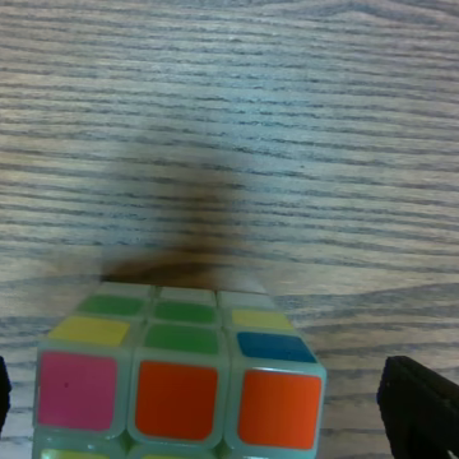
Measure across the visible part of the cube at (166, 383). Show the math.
Actual span ≈ 1.8 cm
Edge pixels: (131, 380), (226, 390)
Apparent span = √((226 - 131)² + (390 - 380)²) = 96 px
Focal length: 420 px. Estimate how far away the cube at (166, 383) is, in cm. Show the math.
Distance = focal length · actual span / apparent span = 420 · 1.8 / 96 = 7.9 cm
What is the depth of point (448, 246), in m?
0.131
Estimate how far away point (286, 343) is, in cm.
8.7
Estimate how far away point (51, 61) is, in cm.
12.8
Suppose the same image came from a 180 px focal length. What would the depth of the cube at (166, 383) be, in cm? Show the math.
Distance = focal length · actual span / apparent span = 180 · 1.8 / 96 = 3.4 cm
